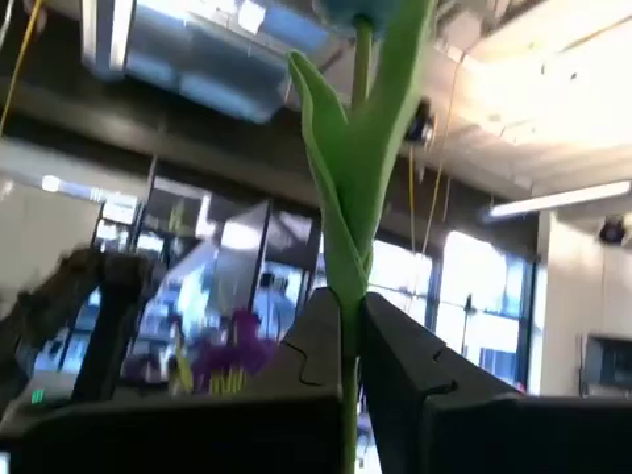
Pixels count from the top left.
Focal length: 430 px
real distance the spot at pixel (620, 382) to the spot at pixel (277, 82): 10.4 ft
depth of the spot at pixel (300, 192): 12.1 ft
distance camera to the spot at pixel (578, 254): 13.9 ft
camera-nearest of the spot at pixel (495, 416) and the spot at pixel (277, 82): The spot at pixel (495, 416)
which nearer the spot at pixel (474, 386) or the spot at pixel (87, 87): The spot at pixel (474, 386)
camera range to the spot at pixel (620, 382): 9.6 ft
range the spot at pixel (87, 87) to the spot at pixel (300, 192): 5.7 ft
